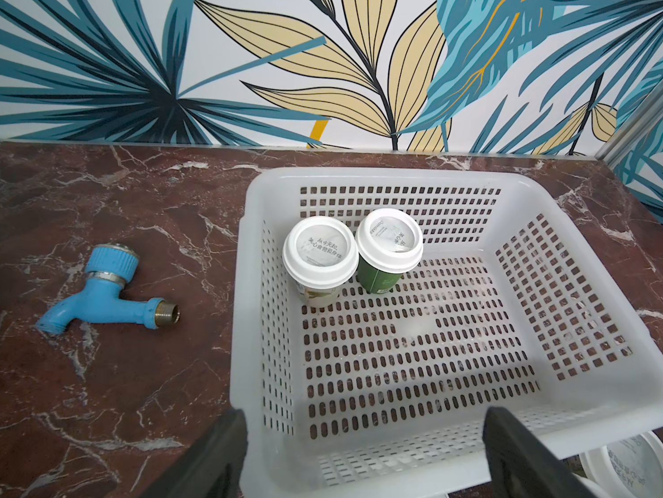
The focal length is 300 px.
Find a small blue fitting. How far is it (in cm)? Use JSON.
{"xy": [99, 294], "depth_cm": 27.7}
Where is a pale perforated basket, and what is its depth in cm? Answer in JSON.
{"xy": [584, 336], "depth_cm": 30.9}
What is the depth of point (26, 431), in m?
0.233
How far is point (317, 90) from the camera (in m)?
0.457
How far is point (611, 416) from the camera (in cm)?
22.5
